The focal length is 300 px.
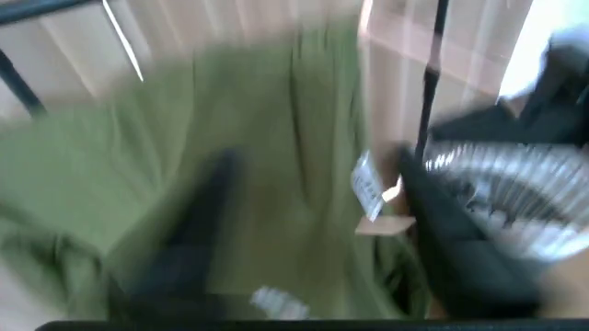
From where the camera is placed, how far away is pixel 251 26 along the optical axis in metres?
0.65

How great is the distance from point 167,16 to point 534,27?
125.9 cm

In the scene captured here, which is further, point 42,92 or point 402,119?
point 402,119

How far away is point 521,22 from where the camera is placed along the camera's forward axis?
1.07m

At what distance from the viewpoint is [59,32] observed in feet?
1.63

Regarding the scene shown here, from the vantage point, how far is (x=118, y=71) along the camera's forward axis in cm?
56.9

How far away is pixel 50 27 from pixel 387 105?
0.87 metres

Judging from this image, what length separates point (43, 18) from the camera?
0.48 metres

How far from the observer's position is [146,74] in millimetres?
595

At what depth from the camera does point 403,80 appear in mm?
956

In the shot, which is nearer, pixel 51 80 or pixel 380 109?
pixel 51 80

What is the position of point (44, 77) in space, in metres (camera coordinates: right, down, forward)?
(-0.437, -0.151, 0.524)

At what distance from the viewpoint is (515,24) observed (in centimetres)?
106.7

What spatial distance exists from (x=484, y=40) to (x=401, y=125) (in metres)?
0.41

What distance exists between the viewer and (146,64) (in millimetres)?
589

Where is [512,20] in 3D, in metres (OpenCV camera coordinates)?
(0.770, -0.503, 1.051)

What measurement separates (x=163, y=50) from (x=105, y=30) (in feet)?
0.33

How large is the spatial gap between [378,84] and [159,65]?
630 mm

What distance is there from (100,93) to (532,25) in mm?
1393

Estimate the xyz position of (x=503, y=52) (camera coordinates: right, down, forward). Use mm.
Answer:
(798, -420, 1130)

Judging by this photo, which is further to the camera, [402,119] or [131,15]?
[402,119]
